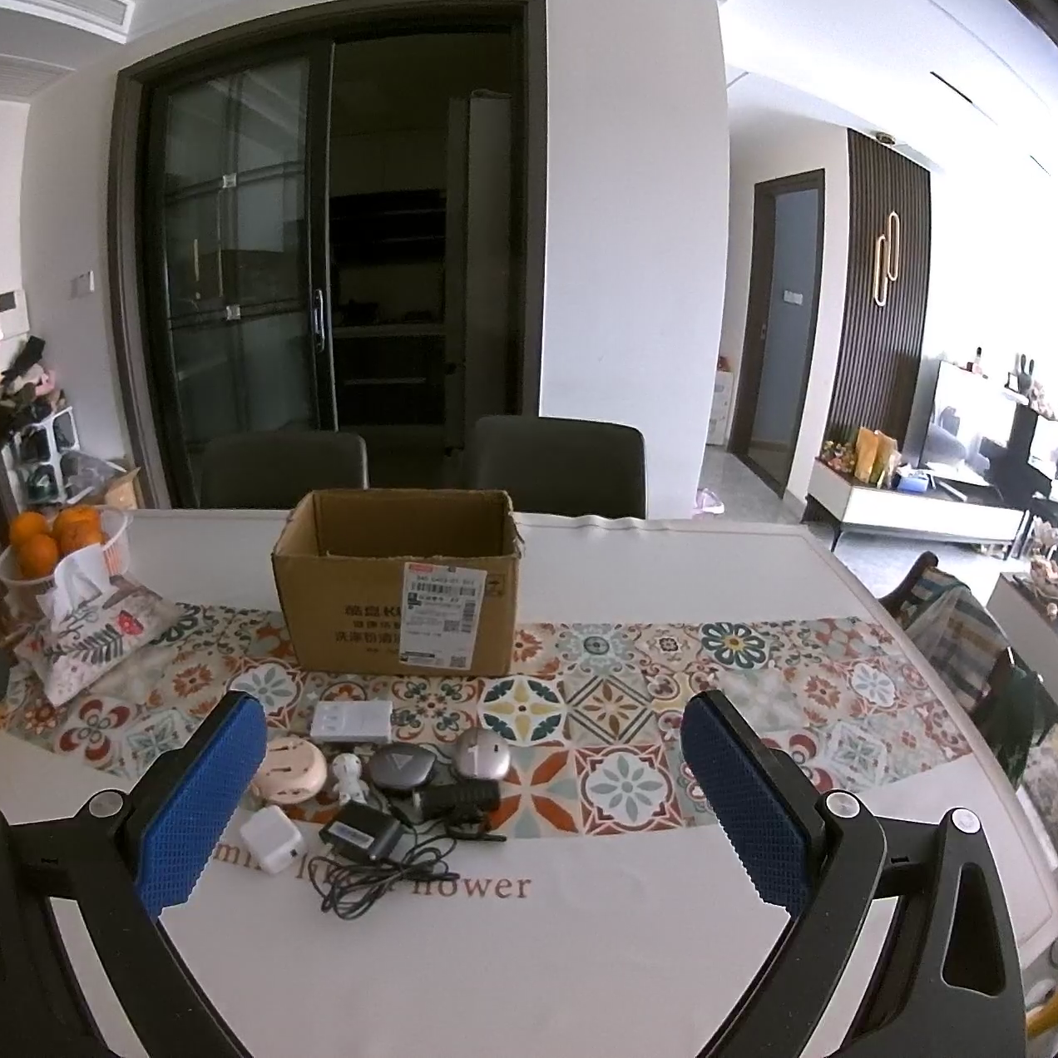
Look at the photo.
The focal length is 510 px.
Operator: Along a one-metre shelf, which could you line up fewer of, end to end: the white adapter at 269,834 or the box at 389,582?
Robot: The box.
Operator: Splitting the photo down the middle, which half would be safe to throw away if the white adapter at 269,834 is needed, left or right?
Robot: Right.
